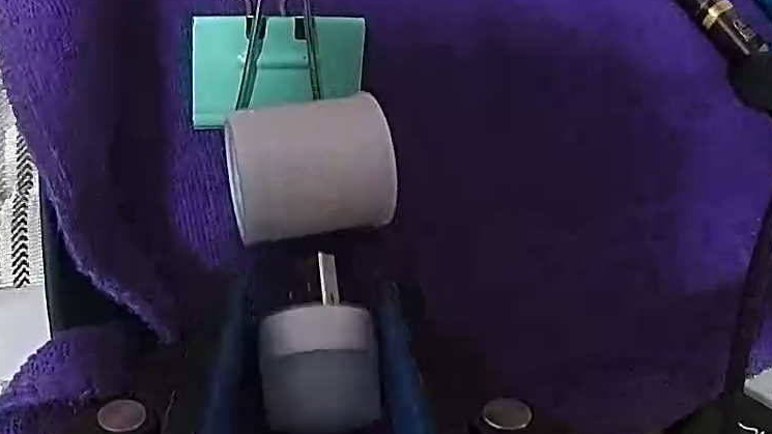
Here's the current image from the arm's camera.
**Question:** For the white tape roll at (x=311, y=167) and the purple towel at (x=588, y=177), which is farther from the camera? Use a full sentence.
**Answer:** Checking the white tape roll at (x=311, y=167) against the purple towel at (x=588, y=177), the farther from the camera turns out to be the purple towel.

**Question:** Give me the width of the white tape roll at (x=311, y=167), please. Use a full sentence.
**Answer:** Measured across, the white tape roll at (x=311, y=167) comes to 3 cm.

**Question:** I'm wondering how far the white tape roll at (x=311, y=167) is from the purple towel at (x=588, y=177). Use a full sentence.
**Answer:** The real-world distance between the purple towel at (x=588, y=177) and the white tape roll at (x=311, y=167) is approximately 9 cm.

